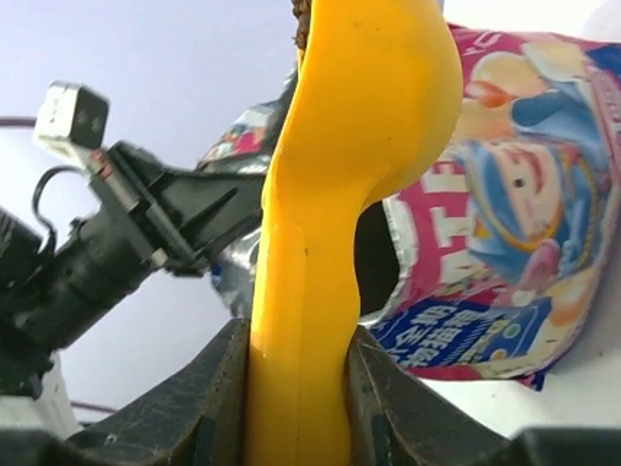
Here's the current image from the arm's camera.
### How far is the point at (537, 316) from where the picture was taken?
In this image, the depth of the point at (537, 316) is roughly 356 mm.

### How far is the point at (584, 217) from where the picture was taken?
In this image, the depth of the point at (584, 217) is roughly 321 mm.

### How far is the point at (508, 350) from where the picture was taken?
In this image, the depth of the point at (508, 350) is roughly 364 mm.

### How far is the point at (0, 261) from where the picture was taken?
In this image, the depth of the point at (0, 261) is roughly 363 mm.

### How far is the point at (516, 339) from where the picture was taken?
In this image, the depth of the point at (516, 339) is roughly 359 mm.

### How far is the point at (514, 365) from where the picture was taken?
In this image, the depth of the point at (514, 365) is roughly 383 mm.

